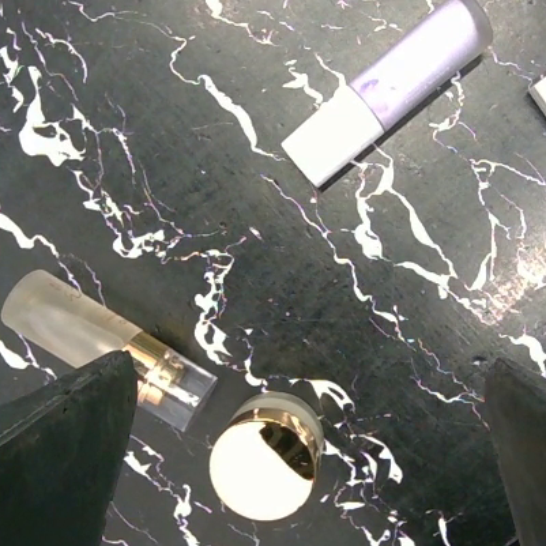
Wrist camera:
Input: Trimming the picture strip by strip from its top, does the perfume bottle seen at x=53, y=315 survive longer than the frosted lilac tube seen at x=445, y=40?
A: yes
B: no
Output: A
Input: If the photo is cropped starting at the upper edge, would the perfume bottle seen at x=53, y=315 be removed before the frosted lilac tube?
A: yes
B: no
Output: B
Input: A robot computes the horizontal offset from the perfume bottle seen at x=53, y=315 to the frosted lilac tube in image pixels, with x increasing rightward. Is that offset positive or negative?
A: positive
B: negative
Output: A
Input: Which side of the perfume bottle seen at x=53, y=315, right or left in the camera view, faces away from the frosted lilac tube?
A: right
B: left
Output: B
